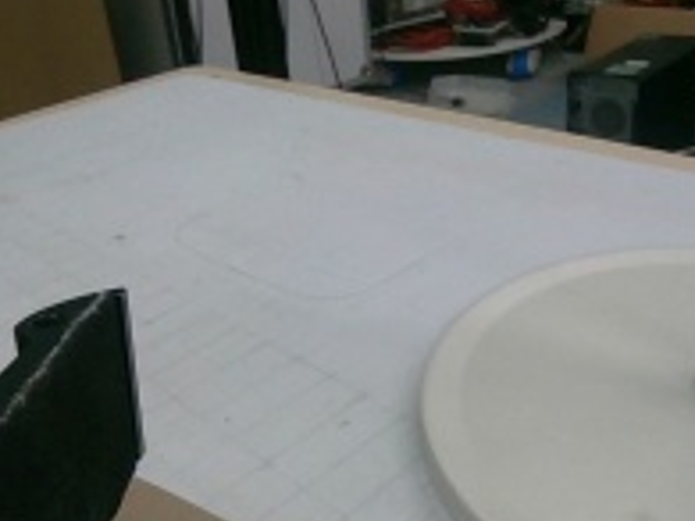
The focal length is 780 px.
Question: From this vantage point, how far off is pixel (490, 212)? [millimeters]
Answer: 422mm.

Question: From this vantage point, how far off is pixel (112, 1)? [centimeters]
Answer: 245cm.

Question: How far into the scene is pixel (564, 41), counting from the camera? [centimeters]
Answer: 335cm.

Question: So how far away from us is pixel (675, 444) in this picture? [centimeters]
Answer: 23cm.

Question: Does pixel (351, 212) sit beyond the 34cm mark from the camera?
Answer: Yes.

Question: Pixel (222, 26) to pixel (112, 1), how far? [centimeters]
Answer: 91cm.

